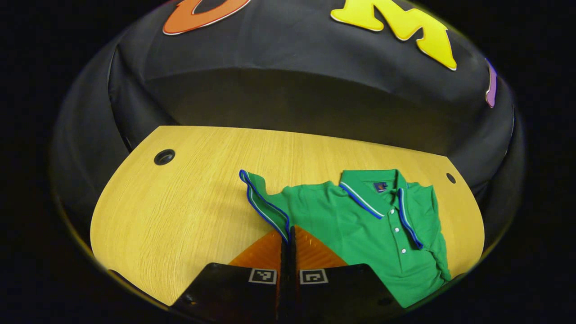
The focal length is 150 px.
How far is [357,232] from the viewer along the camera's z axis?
18.2 cm

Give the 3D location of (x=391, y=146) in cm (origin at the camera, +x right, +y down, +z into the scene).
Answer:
(37.8, -7.4, 41.1)

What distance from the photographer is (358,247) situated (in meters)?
0.166

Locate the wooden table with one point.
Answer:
(180, 211)

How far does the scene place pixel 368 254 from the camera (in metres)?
0.155

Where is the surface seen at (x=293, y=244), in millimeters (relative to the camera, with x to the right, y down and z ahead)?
(6, 73, 98)

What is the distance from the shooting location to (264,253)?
8.4 centimetres

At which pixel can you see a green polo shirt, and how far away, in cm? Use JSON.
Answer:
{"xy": [378, 229], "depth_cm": 18.0}

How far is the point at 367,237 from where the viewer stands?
174mm

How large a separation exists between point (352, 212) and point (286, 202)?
0.373ft

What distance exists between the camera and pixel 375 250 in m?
0.158

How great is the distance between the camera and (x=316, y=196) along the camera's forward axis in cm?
23.4

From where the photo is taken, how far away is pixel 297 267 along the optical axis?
0.225 feet
